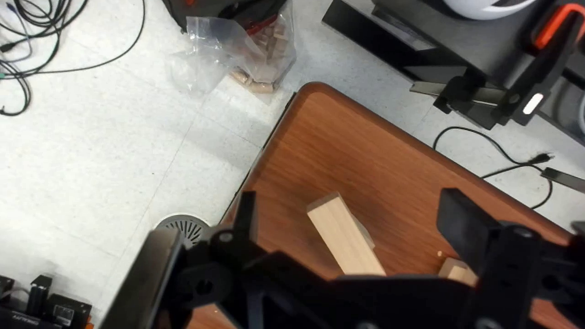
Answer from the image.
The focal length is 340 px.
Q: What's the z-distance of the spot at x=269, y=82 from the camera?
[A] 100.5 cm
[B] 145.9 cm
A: A
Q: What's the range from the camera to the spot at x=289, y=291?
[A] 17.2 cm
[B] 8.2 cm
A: B
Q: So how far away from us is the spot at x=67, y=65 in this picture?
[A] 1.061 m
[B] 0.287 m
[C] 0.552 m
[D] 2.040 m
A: A
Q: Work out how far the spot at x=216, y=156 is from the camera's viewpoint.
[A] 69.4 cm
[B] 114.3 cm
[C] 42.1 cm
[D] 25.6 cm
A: B
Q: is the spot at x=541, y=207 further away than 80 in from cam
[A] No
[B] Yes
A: A
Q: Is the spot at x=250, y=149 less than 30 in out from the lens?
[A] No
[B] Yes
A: A
